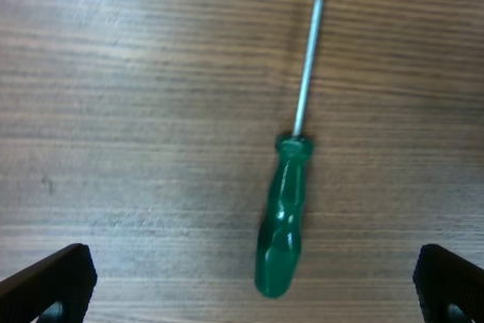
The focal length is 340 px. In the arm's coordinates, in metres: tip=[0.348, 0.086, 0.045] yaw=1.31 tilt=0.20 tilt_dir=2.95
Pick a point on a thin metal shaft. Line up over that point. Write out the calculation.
Thin metal shaft: pixel (316, 17)
Spot straight below the gripper: (257, 183)
Gap right in the image ≈ 0.022 m
Gap up in the image ≈ 0.069 m
Image right, in the arm's axes = (cos(yaw), sin(yaw)) = (cos(1.31), sin(1.31)) = (0.258, 0.966)
Image up, in the arm's axes = (-sin(yaw), cos(yaw)) = (-0.966, 0.258)
Move = gap right * image right + gap up * image up = 0.022 * (0.258, 0.966) + 0.069 * (-0.966, 0.258) = (-0.061, 0.039) m
Target = tip + move = (0.348, 0.086) + (-0.061, 0.039) = (0.287, 0.125) m
Distance to move = sqrt((-0.061)^2 + 0.039^2) = 0.072 m
Already lined up (within 0.02 m)? 0.072 >= 0.02, so no
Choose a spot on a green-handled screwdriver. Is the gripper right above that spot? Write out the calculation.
Green-handled screwdriver: pixel (279, 242)
Spot straight below the gripper: (257, 183)
Gap right in the image ≈ 0.009 m
Gap up in the image ≈ -0.019 m
Image right, in the arm's axes = (cos(yaw), sin(yaw)) = (cos(1.31), sin(1.31)) = (0.258, 0.966)
Image up, in the arm's axes = (-sin(yaw), cos(yaw)) = (-0.966, 0.258)
Move = gap right * image right + gap up * image up = 0.009 * (0.258, 0.966) + (-0.019) * (-0.966, 0.258) = (0.021, 0.004) m
Target = tip + move = (0.348, 0.086) + (0.021, 0.004) = (0.369, 0.090) m
Distance to move = sqrt(0.021^2 + 0.004^2) = 0.021 m
Lined up (within 0.02 m)? 0.021 >= 0.02, so no
